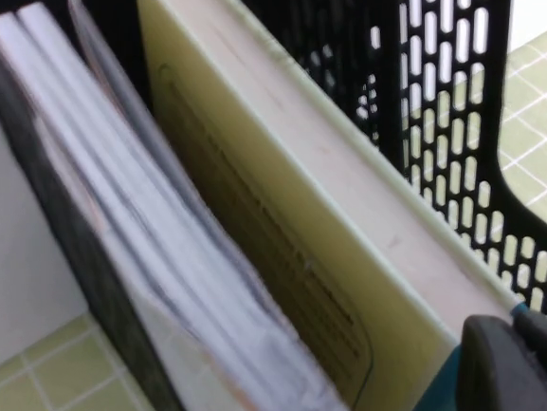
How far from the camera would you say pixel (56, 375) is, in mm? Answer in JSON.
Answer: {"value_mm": 423}
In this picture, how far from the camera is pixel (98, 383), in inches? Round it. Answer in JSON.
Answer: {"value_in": 16}
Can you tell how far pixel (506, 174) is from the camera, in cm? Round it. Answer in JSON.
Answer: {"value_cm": 53}
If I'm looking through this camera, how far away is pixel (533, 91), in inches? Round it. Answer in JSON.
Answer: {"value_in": 24}
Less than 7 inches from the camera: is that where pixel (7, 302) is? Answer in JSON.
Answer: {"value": false}
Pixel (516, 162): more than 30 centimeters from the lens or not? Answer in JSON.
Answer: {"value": true}
